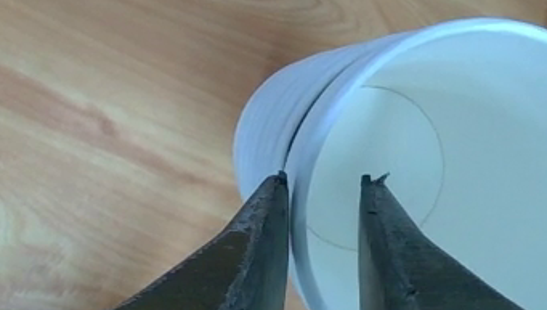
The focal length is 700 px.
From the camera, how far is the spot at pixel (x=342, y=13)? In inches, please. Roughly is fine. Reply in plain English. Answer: The spot at pixel (x=342, y=13) sits 16 in from the camera.
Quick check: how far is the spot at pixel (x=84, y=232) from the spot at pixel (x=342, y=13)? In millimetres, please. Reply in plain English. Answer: In the real scene, the spot at pixel (x=84, y=232) and the spot at pixel (x=342, y=13) are separated by 196 mm, point to point.
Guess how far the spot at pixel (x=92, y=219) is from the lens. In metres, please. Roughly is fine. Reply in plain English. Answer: Seen from the camera, the spot at pixel (x=92, y=219) lies at a depth of 0.41 m.
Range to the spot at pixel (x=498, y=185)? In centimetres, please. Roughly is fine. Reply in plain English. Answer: From the viewpoint of this photo, the spot at pixel (x=498, y=185) is 21 cm away.
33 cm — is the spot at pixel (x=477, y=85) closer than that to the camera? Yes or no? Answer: yes
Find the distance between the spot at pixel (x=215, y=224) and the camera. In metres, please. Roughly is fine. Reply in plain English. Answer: The spot at pixel (x=215, y=224) lies at roughly 0.42 m from the camera.
